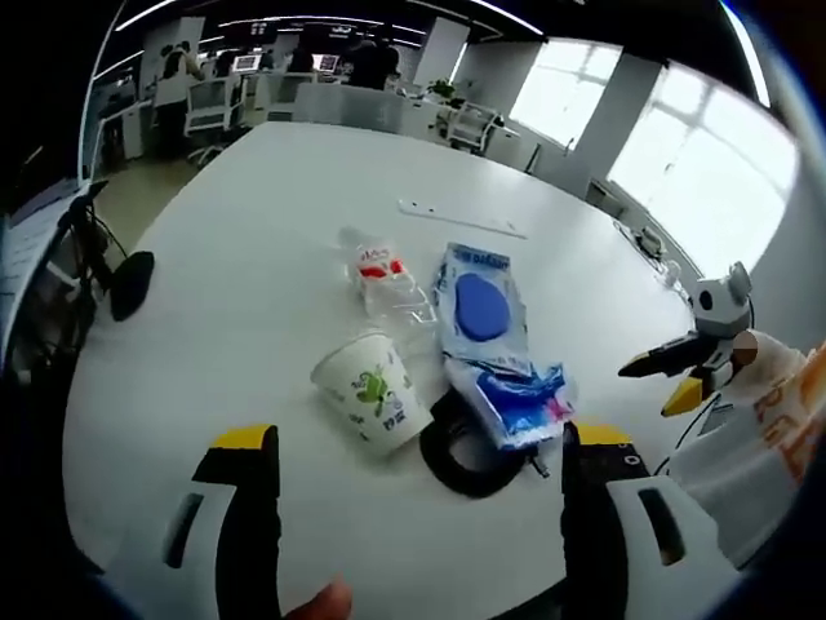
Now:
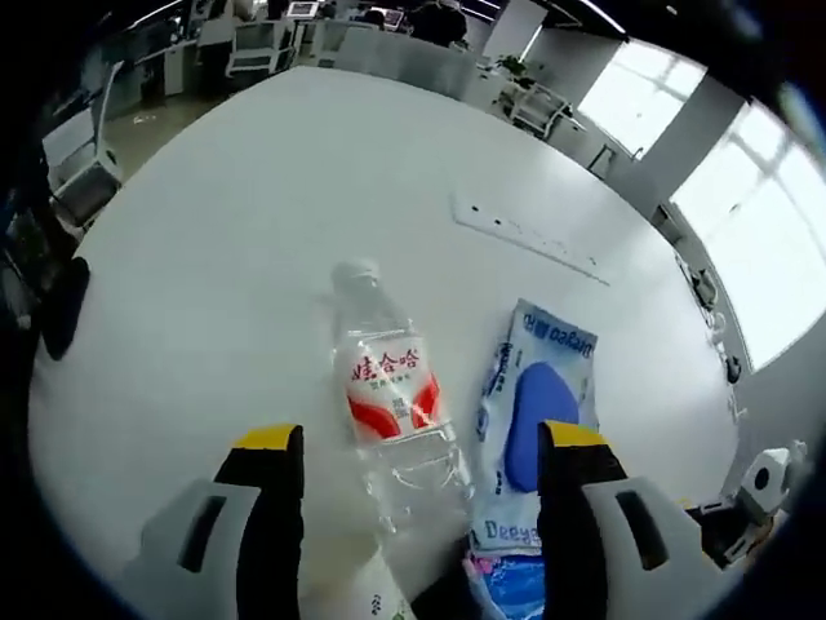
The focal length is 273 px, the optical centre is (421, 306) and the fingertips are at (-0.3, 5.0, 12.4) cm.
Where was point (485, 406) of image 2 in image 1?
[437, 291]
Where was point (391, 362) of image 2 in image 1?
[377, 252]
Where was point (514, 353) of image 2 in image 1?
[450, 268]
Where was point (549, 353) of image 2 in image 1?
[475, 268]
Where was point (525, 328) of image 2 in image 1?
[455, 257]
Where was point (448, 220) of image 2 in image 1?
[394, 212]
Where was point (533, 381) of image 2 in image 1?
[467, 283]
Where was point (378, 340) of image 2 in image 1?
[370, 246]
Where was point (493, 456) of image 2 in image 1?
[448, 316]
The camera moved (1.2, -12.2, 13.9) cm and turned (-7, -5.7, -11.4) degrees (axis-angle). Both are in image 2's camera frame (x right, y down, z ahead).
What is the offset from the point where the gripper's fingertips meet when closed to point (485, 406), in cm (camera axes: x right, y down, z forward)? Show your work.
Same point in image 1: (437, 291)
Lens distortion: small
Corrected for the turn = (437, 291) rotated by (7, 5.7, 11.4) degrees = (471, 263)
Disparity in y = 263 - 406 = -143 px
Pixels from centre = 263 - 306 = -43 px
Depth = (focal length * move down - pixels from centre * move ahead) / disparity = (273 * (-12.2) - (-43) * 13.9) / (-143) = (-3330.6 - (-597.7)) / (-143) = -2732.9 / (-143) = 19.1 cm
Right of the camera: about 4.8 cm
Down from the camera: about 7.4 cm
From the fingertips = (right, down, depth) - fingertips = (4.8, 7.4, 19.1) - (-0.3, 5.0, 12.4) = (5.1, 2.4, 6.7) cm
Between the fingers? no
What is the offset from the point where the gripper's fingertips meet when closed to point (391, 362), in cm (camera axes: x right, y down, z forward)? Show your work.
Same point in image 1: (377, 252)
Lens distortion: small
Corrected for the turn = (377, 252) rotated by (7, 5.7, 11.4) degrees = (418, 212)
Disparity in y = 212 - 362 = -150 px
Pixels from centre = 212 - 306 = -94 px
Depth = (focal length * move down - pixels from centre * move ahead) / disparity = (273 * (-12.2) - (-94) * 13.9) / (-150) = (-3330.6 - (-1306.6)) / (-150) = -2024 / (-150) = 13.5 cm
Right of the camera = (x - centre x) * depth / focal length = (391 - 421) * 13.5 / 273 = -1.5 cm
Down from the camera = (y - centre y) * depth / focal length = (362 - 306) * 13.5 / 273 = 2.8 cm
From the fingertips = (right, down, depth) - fingertips = (-1.5, 2.8, 13.5) - (-0.3, 5.0, 12.4) = (-1.2, -2.2, 1.1) cm
Between the fingers? no
